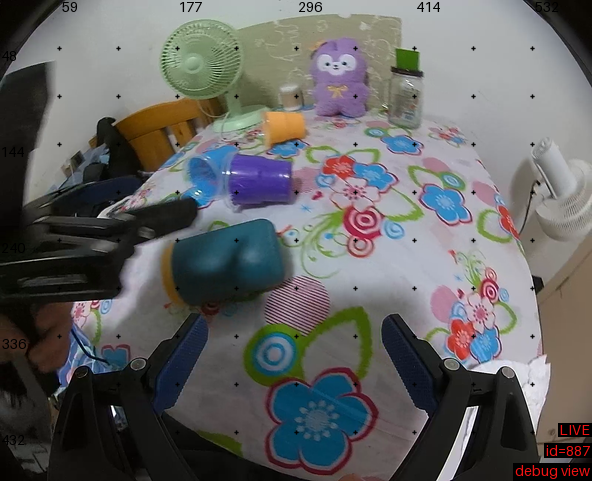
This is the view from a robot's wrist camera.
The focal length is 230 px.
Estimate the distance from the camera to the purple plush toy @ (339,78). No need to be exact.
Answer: ~16 inches.
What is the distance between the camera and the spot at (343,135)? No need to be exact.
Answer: ~16 inches.
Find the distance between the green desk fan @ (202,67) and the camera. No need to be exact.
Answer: ~13 inches.
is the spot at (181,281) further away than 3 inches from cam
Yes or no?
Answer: Yes.
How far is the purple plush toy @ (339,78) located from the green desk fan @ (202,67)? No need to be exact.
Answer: ~12 inches.
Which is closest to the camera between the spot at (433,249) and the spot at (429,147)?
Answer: The spot at (433,249).
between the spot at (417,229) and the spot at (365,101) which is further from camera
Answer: The spot at (365,101).
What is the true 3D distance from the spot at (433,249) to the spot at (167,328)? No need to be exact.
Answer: ~12 inches.
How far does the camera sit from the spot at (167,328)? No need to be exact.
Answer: ~8 inches.
